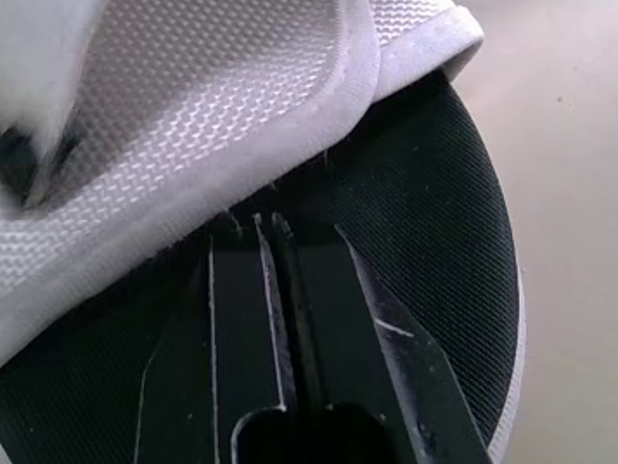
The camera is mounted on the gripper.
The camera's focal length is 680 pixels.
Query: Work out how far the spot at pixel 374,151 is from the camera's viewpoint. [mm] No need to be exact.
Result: 111 mm.
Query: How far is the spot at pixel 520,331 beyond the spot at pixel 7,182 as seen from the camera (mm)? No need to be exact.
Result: 20 mm.
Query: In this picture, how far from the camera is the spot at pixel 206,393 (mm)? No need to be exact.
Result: 62 mm.
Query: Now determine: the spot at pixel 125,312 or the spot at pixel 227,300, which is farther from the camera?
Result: The spot at pixel 125,312.
